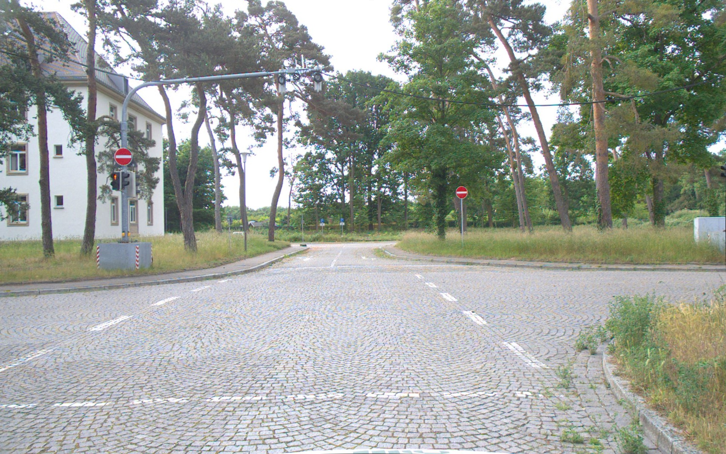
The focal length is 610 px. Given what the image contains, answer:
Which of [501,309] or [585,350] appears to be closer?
[585,350]

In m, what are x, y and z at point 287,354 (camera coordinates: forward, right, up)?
(7.46, -0.99, -1.53)

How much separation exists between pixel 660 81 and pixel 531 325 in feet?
65.7

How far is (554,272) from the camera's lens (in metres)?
20.5

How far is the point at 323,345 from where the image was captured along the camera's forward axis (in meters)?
7.95

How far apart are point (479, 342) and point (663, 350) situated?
2.96 m

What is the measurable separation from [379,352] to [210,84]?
18904mm

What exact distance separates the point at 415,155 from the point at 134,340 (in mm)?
28829

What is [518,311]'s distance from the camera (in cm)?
1085

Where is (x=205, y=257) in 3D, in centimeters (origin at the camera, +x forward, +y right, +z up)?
(2696, -722, -141)

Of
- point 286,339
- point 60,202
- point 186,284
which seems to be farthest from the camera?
point 60,202

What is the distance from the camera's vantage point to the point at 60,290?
16.9 meters

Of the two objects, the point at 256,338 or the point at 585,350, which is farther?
the point at 256,338

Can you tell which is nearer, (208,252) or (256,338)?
(256,338)

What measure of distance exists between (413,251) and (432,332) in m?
27.5

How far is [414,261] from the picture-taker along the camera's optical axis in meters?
28.3

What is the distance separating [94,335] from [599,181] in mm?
24651

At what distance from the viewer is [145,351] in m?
7.93

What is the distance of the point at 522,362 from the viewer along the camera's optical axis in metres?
6.86

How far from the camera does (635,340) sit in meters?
6.09

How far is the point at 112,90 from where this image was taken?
153 ft

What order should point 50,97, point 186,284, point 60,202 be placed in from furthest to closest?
point 60,202 → point 50,97 → point 186,284

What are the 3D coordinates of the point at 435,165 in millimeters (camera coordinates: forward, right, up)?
(31816, 3460, 2892)
